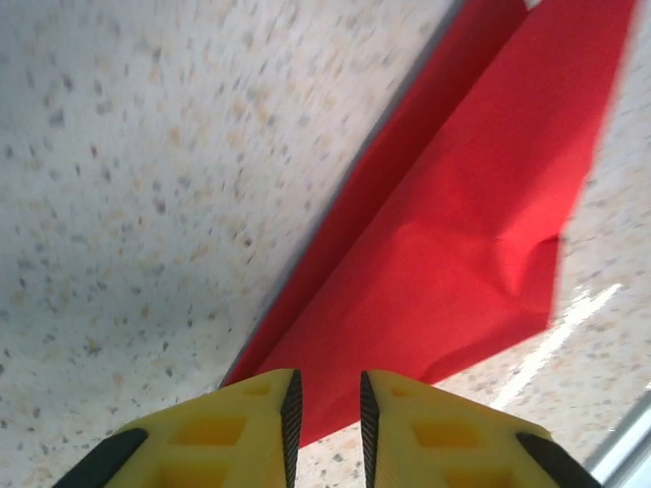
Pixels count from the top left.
Could you figure out which of the point at (59, 68) and the point at (498, 76) is farther away? Comparing the point at (59, 68) with the point at (498, 76), the object at greater depth is the point at (498, 76).
Identify whichever of the point at (112, 328) and the point at (485, 470) lies farther from the camera. Of the two, the point at (112, 328) and the point at (485, 470), the farther is the point at (112, 328).
Is the point at (79, 275) nearer than 9 in to the camera or not? Yes
From the camera, how far is the point at (268, 78) in inches? The depth of the point at (268, 78) is 4.7 in.
